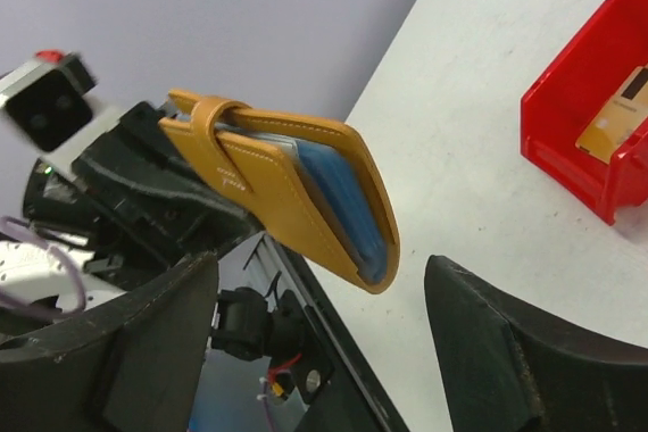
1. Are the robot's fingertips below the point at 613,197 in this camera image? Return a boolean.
True.
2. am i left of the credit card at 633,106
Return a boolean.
True
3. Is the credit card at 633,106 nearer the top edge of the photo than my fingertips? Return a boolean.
True.
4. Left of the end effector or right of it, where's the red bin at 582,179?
Right.
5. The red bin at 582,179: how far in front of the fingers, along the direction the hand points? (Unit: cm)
17.3 cm.
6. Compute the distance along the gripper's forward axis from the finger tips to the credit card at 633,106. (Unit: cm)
23.7 cm.
